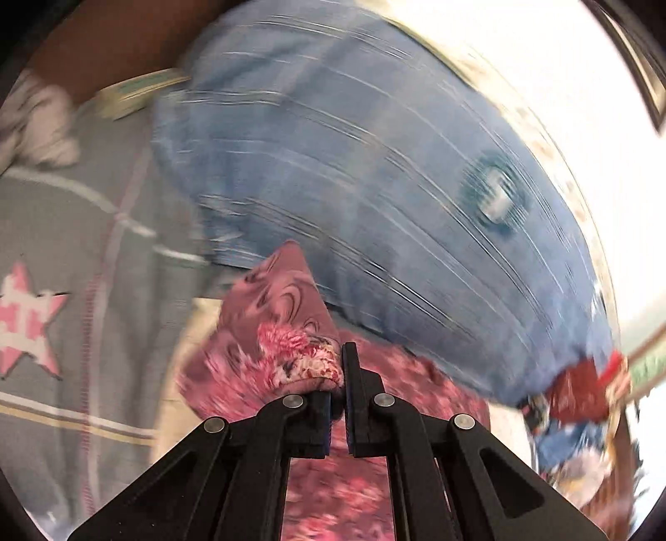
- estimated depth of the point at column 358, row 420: 2.9 in
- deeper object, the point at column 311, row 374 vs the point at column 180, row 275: the point at column 180, row 275
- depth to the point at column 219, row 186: 12.8 in
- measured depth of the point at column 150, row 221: 9.7 in
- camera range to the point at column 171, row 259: 10.5 in
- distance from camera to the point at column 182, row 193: 11.4 in
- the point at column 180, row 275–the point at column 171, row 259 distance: 0.9 in
